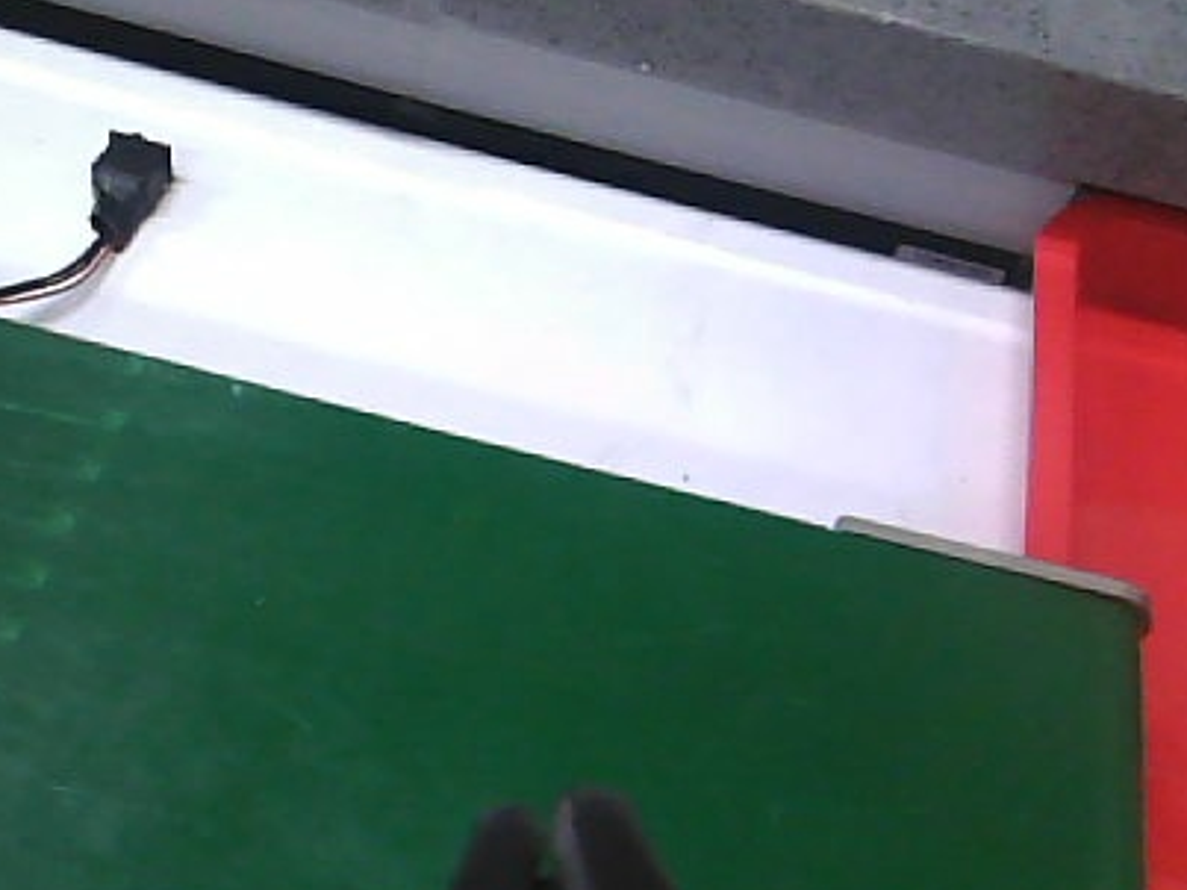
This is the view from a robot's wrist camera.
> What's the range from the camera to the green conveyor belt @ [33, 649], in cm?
30.7 cm
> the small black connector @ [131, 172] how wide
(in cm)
2.2 cm
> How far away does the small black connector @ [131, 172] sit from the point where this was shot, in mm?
470 mm
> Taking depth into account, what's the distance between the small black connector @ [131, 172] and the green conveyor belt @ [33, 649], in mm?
216 mm
